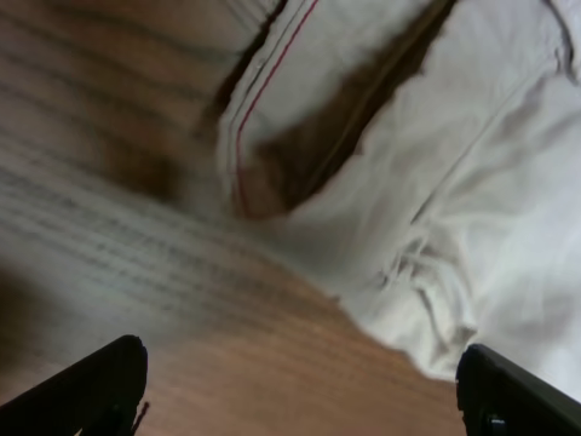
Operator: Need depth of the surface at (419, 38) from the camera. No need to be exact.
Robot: 12 centimetres
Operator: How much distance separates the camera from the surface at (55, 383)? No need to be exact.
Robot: 7 centimetres
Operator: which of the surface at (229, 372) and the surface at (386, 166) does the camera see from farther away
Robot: The surface at (229, 372)
